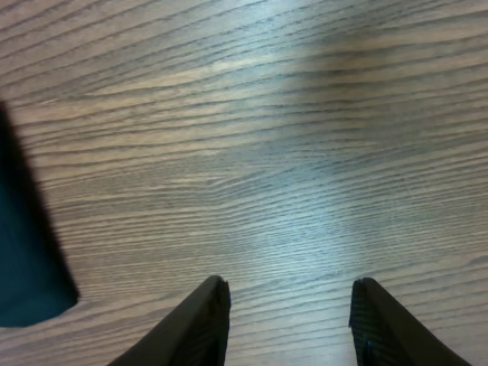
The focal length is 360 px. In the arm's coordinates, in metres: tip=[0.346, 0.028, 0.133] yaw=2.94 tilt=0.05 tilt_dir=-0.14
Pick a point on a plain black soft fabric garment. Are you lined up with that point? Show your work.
Plain black soft fabric garment: pixel (5, 287)
Where the gripper would land: (302, 124)
Gap right in the picture ~ -0.231 m
Gap up in the picture ~ -0.138 m
Picture right, in the arm's axes = (cos(yaw), sin(yaw)) = (cos(2.94), sin(2.94)) = (-0.980, 0.200)
Picture up, in the arm's axes = (-sin(yaw), cos(yaw)) = (-0.200, -0.980)
Move = gap right * picture right + gap up * picture up = -0.231 * (-0.980, 0.200) + (-0.138) * (-0.200, -0.980) = (0.254, 0.089) m
New position = tip + move = (0.346, 0.028) + (0.254, 0.089) = (0.600, 0.117) m
Length of the move = sqrt(0.254**2 + 0.089**2) = 0.269 m
Lined up (within 0.02 m)? 0.269 >= 0.02, so no
